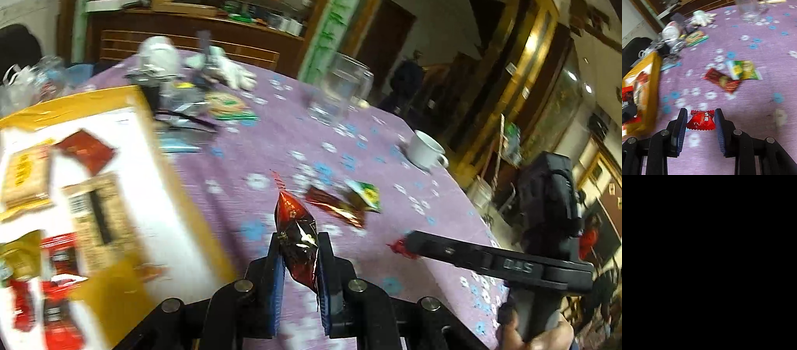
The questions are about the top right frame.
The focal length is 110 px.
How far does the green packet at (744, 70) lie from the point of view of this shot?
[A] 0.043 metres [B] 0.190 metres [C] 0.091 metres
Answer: [B] 0.190 metres
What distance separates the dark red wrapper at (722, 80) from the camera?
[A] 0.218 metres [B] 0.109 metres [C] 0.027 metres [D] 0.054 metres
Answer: [A] 0.218 metres
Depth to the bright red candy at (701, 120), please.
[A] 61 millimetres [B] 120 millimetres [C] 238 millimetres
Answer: [B] 120 millimetres
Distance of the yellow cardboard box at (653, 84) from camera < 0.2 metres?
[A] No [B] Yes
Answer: [A] No
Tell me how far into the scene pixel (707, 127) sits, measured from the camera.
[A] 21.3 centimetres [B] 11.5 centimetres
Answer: [B] 11.5 centimetres
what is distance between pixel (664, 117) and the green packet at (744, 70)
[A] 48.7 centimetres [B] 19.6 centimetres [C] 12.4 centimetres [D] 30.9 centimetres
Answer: [B] 19.6 centimetres
